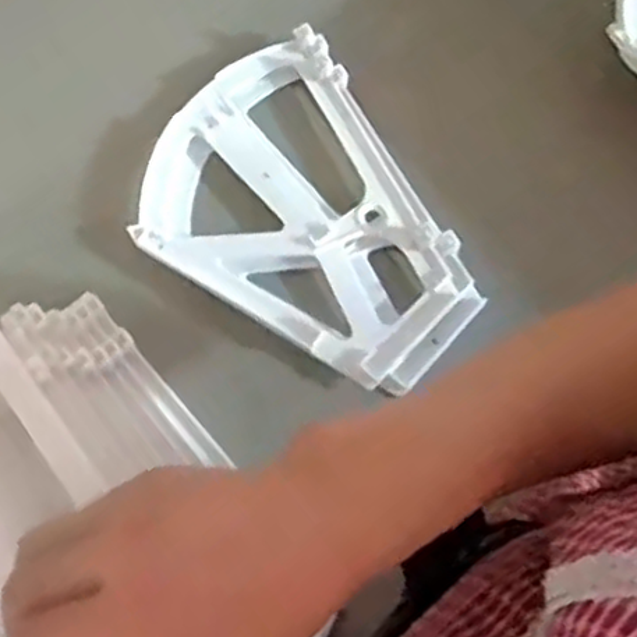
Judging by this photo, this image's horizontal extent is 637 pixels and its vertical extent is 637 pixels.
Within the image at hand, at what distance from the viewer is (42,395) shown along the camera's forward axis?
0.503m

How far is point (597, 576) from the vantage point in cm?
31.3

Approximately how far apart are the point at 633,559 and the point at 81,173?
1.539 ft

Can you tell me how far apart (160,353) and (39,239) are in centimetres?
13.0

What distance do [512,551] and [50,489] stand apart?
249mm

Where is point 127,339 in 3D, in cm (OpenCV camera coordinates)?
(-12.9, 1.4, 56.9)

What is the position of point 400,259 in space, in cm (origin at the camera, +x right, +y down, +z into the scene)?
(5.7, -4.4, 63.1)

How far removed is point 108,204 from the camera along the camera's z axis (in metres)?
0.616

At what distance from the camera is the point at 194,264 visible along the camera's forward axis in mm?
598

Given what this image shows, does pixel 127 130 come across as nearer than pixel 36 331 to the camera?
No

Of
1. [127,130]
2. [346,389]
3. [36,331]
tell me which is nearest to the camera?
[36,331]

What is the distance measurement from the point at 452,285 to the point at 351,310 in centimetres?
7.5

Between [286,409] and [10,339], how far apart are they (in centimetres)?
18.4

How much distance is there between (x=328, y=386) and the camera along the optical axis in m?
0.584

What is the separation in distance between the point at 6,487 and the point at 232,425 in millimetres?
148

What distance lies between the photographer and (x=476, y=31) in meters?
0.728

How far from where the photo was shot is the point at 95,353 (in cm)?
54.4

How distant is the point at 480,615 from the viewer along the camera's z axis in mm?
406

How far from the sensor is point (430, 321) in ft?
2.018

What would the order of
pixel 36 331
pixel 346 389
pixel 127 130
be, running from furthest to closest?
pixel 127 130 > pixel 346 389 > pixel 36 331

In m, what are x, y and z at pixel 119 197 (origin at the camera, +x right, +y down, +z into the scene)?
(-0.148, -0.090, 0.618)

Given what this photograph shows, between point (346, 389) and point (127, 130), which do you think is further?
point (127, 130)
